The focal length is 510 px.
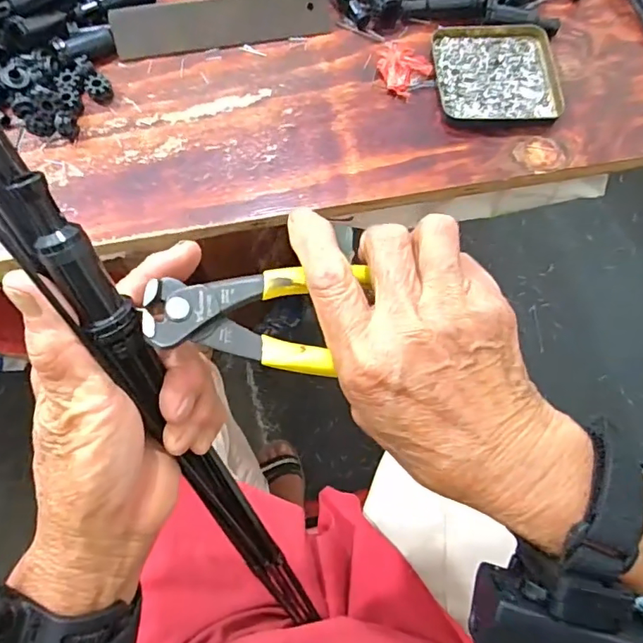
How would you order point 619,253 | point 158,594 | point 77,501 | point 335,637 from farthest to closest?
point 619,253 → point 158,594 → point 335,637 → point 77,501

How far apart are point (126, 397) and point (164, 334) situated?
1.29 inches

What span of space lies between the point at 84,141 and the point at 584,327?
1021 mm

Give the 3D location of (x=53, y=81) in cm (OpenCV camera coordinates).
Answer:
(-20.8, -18.7, 40.3)

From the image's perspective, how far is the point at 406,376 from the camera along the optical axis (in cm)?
20.7

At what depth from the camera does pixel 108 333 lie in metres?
0.207

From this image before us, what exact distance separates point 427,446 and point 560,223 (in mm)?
1085

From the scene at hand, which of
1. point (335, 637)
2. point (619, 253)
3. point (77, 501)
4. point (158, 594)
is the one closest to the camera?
point (77, 501)

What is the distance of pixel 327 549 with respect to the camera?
0.470 metres

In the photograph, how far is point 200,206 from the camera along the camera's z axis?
37.7 cm

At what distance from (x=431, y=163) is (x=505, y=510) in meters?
0.268

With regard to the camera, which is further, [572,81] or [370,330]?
[572,81]

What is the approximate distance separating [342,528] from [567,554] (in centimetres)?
32.6

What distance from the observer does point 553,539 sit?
0.212 meters

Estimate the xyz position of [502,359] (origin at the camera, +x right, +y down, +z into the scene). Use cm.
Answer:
(7.6, 1.6, 21.5)

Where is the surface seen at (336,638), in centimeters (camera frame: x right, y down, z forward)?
(1.1, 22.1, 35.6)

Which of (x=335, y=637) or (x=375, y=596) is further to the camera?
(x=375, y=596)

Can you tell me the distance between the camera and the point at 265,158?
0.392 m

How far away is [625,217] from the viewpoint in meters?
1.164

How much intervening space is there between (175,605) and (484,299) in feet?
1.183

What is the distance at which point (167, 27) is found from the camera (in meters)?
0.424

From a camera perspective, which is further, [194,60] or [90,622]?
[194,60]

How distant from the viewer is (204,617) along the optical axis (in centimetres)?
40.6
